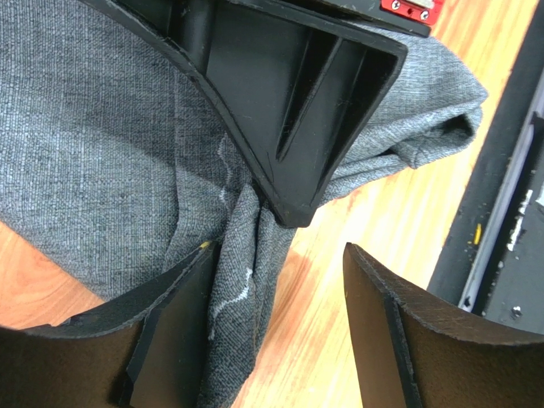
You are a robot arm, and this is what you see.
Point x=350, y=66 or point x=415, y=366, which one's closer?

Point x=415, y=366.

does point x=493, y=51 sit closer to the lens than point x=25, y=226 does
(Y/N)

N.

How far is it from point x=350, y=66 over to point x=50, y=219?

Approx. 12.8cm.

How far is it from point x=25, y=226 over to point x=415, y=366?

Approx. 14.7cm.

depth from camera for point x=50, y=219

Approx. 14.7cm.

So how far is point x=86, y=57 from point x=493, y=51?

Approx. 22.3cm.

